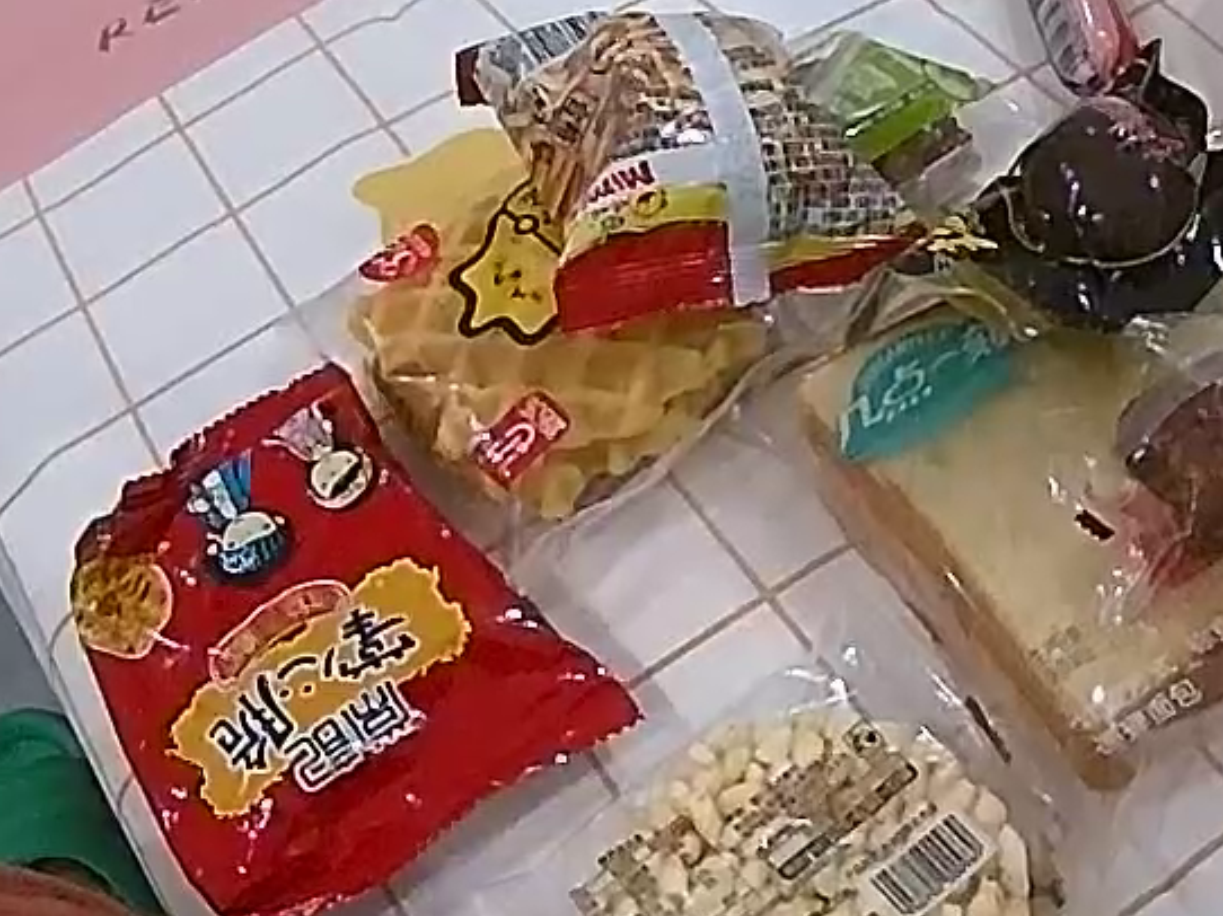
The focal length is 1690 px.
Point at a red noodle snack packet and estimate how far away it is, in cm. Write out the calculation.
Pixel: (323, 677)
Opposite edges: (131, 762), (468, 544)
Size in pixels = √((468 - 131)² + (762 - 544)²) = 401 px
True size ≈ 8.1 cm
Distance from the camera = focal length · true size / size in pixels = 1690 · 8.1 / 401 = 34.1 cm
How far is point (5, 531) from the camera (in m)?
0.39
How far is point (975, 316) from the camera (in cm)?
32.8
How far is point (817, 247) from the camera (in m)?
0.34
